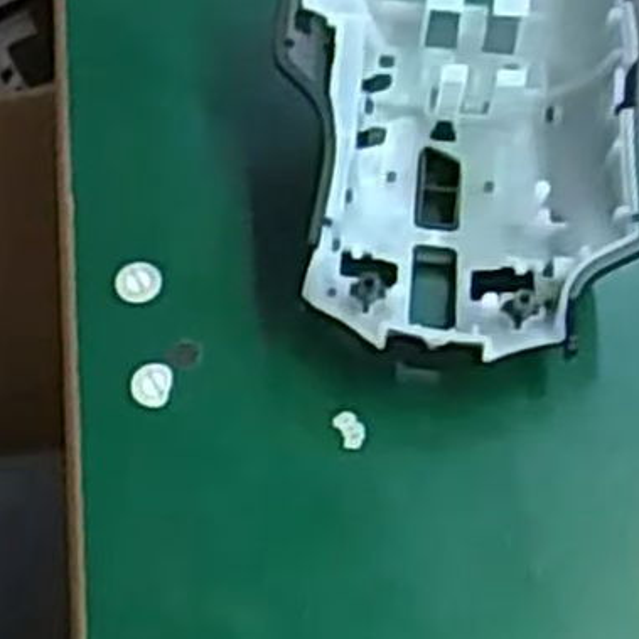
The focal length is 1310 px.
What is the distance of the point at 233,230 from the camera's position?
11.91 inches

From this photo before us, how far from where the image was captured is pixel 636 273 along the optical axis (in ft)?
0.97

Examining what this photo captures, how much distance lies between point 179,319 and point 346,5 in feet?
0.26

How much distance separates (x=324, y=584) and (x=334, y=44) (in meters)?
0.11

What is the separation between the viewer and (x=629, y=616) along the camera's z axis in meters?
0.26

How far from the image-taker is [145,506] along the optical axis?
27.1 centimetres

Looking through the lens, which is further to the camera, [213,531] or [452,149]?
[452,149]

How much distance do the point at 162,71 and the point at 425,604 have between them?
0.15m

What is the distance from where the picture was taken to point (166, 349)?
0.941 feet

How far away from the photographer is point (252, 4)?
0.33m

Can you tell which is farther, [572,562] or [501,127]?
[501,127]

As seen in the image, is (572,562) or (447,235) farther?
(447,235)

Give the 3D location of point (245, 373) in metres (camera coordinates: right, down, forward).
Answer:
(-0.016, 0.012, 0.287)

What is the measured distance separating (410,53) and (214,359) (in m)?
0.09

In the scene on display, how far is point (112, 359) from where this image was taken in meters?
0.29

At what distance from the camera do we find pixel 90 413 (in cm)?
28.2

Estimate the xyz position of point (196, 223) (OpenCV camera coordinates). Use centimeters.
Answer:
(-2.9, -2.2, 30.3)

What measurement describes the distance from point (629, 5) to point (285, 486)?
0.404 ft

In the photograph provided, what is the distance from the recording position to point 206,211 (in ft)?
1.00

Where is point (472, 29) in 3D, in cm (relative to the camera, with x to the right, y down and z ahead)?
(3.5, -6.7, 30.3)

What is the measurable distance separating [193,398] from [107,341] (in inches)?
0.98
